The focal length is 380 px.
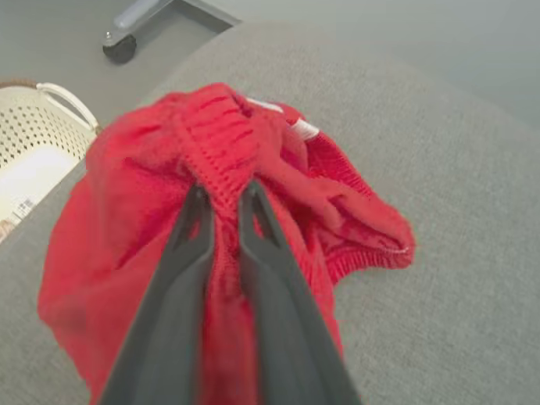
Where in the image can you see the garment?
(142, 223)

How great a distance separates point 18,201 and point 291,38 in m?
0.494

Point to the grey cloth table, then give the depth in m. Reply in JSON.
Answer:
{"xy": [517, 270], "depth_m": 0.254}

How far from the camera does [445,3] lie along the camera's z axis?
51.9 cm

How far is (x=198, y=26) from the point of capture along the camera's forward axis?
82.5 cm

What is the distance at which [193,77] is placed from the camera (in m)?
0.314

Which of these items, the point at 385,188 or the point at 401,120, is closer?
the point at 385,188

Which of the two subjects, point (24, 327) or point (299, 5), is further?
point (299, 5)

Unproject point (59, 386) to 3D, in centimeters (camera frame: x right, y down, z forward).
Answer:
(-11.1, 9.7, 19.8)

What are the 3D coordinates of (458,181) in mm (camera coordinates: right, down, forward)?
(133, -15, 281)

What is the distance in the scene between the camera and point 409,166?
28.0 cm

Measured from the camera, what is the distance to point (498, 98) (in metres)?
0.589

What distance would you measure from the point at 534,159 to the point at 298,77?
19.3 centimetres

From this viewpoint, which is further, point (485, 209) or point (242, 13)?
point (242, 13)

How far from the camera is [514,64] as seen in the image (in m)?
0.539

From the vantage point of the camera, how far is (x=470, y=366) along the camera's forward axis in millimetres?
223

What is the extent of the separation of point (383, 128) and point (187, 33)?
2.205 feet

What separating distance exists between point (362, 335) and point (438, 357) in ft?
0.137

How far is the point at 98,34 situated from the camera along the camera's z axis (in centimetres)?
80.3
